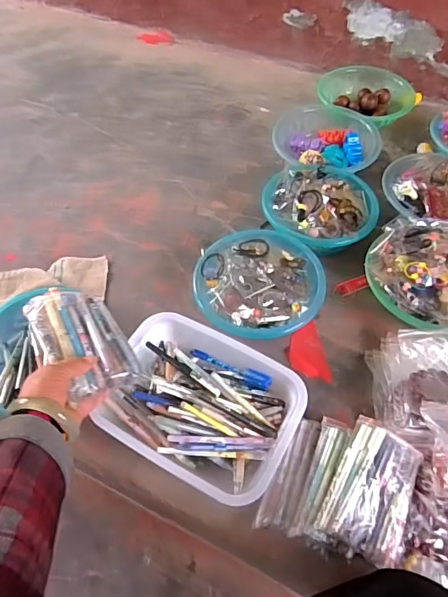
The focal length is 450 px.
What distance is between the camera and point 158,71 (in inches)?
52.75

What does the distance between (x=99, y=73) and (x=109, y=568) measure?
123.3 centimetres

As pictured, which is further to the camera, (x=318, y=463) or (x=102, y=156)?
(x=102, y=156)

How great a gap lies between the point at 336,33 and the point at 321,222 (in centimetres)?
68.9

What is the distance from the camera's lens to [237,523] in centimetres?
64.2

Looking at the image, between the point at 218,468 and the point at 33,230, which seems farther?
the point at 33,230

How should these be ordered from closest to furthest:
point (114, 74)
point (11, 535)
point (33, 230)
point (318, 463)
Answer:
1. point (11, 535)
2. point (318, 463)
3. point (33, 230)
4. point (114, 74)

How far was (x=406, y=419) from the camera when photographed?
0.650 m

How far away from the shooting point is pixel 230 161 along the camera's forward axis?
1.085 metres

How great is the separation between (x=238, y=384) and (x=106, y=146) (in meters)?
0.720

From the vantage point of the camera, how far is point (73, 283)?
874 mm

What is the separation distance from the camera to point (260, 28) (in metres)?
1.312

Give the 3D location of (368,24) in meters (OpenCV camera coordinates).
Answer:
(0.379, -0.719, 1.168)

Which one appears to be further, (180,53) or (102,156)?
(180,53)

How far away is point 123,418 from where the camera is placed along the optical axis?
2.219ft

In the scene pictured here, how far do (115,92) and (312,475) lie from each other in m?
1.118

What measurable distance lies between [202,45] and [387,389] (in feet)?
3.948

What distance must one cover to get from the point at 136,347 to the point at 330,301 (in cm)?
37.7

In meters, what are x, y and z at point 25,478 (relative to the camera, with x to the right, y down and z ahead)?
(-0.171, 0.155, 0.395)

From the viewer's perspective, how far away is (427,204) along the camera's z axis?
883 millimetres

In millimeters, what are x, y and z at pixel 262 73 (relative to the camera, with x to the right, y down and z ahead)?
(114, -666, 1323)

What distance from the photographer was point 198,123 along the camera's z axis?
1.163 metres

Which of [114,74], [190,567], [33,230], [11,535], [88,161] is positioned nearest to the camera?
[11,535]
